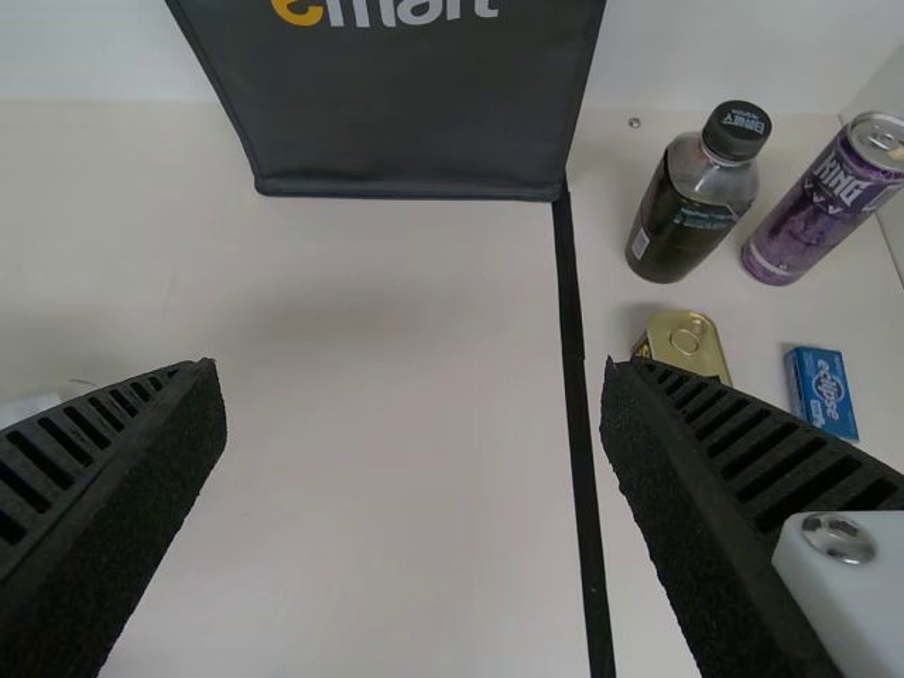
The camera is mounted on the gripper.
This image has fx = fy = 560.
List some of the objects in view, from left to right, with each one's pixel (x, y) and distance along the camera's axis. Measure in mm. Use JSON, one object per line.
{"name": "black emart bag", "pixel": [328, 98], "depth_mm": 438}
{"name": "gold tin can", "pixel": [687, 341], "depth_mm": 431}
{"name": "dark plastic bottle", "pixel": [704, 182], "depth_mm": 395}
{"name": "small blue box", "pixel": [819, 393], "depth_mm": 443}
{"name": "white object", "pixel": [856, 612], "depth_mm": 53}
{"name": "purple beverage can", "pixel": [862, 167], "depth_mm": 372}

